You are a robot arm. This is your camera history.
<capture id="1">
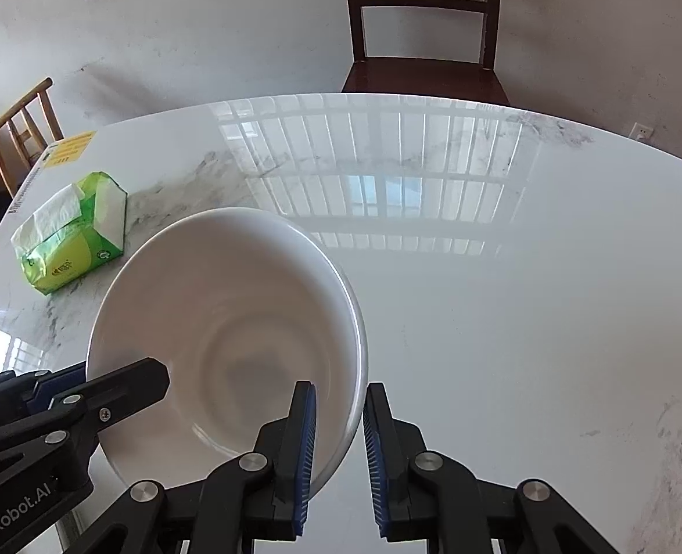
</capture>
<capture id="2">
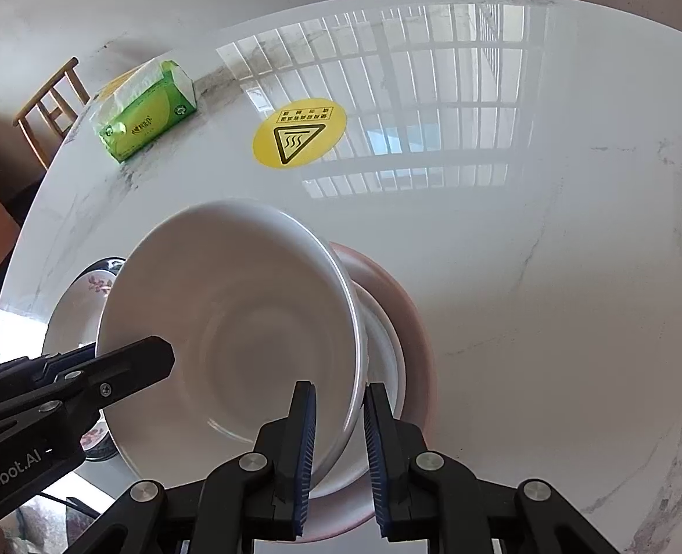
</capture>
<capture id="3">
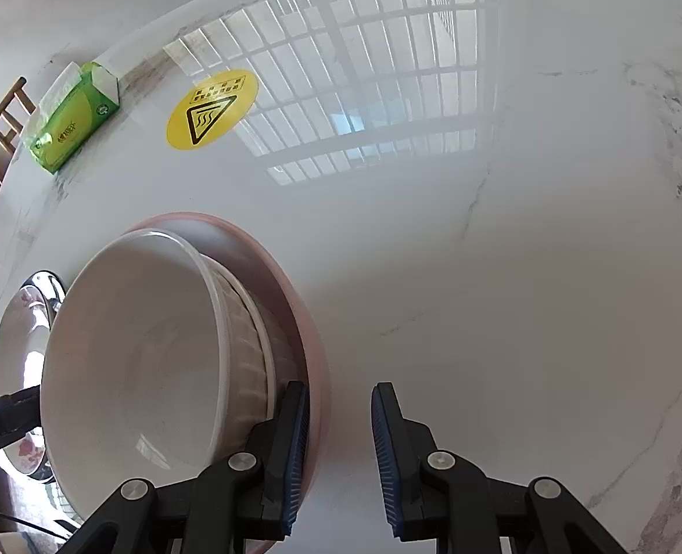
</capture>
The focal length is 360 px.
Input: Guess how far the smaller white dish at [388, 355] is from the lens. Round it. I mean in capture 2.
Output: 14 cm.
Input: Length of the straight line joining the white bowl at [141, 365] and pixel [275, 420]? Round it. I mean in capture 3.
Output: 9 cm.
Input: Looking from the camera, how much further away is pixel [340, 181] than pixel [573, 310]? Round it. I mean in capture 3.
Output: 6 cm.
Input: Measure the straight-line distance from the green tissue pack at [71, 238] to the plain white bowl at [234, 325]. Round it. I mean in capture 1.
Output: 26 cm.
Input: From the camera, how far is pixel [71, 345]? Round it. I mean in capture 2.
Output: 29 cm.
